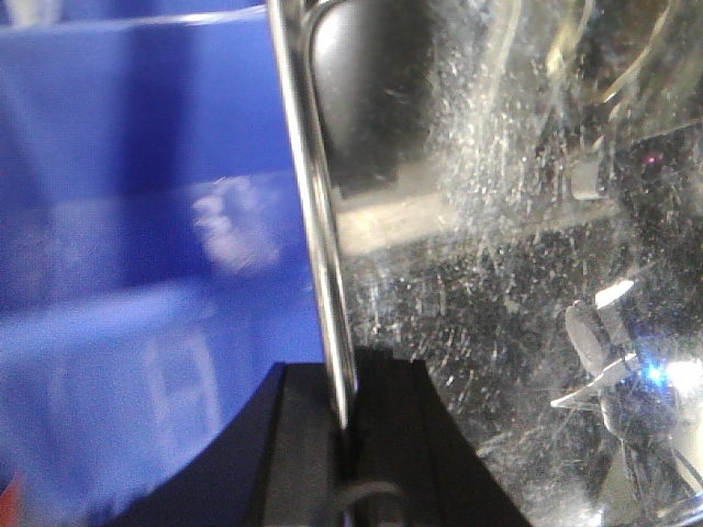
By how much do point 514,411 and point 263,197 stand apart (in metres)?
0.402

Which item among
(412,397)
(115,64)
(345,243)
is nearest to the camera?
(412,397)

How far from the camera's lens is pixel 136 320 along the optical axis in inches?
9.28

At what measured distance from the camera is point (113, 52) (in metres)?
0.443

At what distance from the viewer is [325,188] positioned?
0.129 m

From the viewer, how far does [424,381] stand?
0.101m

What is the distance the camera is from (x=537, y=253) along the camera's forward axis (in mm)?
174

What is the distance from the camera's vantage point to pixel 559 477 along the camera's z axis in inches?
7.87

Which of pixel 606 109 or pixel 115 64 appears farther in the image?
pixel 115 64

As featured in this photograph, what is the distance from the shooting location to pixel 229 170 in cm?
53.4

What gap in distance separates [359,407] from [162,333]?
0.569ft

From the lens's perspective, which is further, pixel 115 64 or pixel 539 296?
pixel 115 64

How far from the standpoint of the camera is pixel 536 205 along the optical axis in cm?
17.2

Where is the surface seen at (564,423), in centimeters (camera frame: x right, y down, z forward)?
(7.9, 6.5, 19.2)

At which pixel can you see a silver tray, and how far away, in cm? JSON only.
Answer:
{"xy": [494, 276], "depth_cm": 16.8}

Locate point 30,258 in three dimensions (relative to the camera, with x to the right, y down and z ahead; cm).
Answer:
(-26.9, 1.7, 47.6)

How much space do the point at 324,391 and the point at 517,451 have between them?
123mm

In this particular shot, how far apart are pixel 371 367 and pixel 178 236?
0.416 metres
